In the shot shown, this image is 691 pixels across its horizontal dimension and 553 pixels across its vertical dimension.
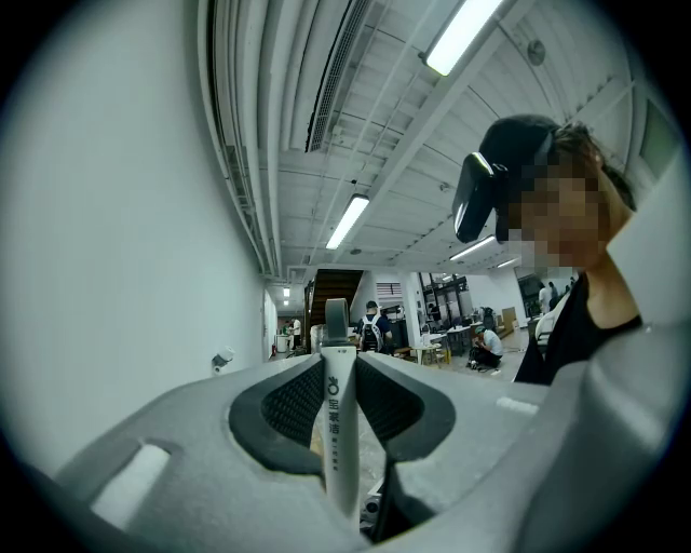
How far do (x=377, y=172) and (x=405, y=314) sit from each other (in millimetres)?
3543

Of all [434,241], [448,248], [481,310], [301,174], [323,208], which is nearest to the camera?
[301,174]

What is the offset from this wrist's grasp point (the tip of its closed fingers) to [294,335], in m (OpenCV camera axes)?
(-1.411, 1.822, 4.546)

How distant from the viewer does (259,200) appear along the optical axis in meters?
1.452

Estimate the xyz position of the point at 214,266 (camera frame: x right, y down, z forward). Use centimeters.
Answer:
(-115.6, -6.3, 128.1)

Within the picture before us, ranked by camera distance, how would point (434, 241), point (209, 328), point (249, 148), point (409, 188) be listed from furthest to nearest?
point (434, 241) → point (409, 188) → point (209, 328) → point (249, 148)

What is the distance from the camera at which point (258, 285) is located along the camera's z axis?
3.490 m

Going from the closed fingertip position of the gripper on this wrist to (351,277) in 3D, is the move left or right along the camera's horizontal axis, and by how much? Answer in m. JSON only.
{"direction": "right", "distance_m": 0.270}

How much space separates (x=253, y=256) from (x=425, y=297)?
5.201m

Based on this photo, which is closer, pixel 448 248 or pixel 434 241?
pixel 434 241

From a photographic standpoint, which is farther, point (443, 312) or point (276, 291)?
point (443, 312)

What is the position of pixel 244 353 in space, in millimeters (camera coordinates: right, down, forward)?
(-1446, 1214, 2111)

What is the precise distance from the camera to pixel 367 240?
3285mm

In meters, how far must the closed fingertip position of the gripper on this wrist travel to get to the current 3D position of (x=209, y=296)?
1.577

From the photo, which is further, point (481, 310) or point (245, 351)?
point (481, 310)

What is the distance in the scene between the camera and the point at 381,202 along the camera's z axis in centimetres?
222.3

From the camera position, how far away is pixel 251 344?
8.436ft

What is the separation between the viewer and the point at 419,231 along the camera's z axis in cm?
307.9

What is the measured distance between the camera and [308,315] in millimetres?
4618

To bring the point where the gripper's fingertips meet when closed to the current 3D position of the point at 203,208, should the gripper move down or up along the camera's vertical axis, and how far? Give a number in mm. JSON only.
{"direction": "up", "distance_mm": 551}

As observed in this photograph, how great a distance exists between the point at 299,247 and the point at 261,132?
236.7cm

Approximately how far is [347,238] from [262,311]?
2.625 m

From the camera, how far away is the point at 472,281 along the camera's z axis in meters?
5.019

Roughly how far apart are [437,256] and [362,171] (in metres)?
3.665

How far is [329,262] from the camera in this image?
378.7 centimetres

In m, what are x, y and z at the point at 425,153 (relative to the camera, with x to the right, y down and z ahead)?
(0.932, -1.309, 1.441)

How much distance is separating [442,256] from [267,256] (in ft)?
14.444
